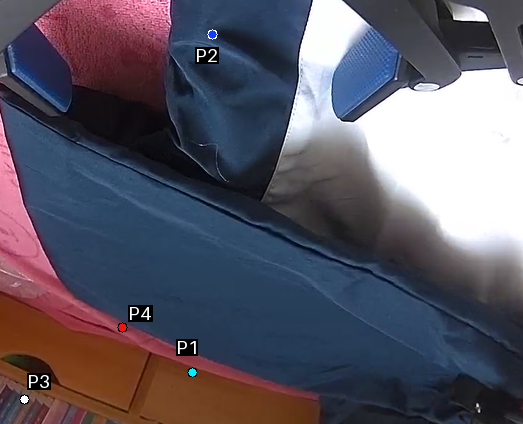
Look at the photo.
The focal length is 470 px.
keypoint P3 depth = 46.0 centimetres
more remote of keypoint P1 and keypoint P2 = keypoint P1
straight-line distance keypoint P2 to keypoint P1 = 41.2 centimetres
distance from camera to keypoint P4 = 42.5 centimetres
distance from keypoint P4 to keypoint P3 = 17.1 centimetres
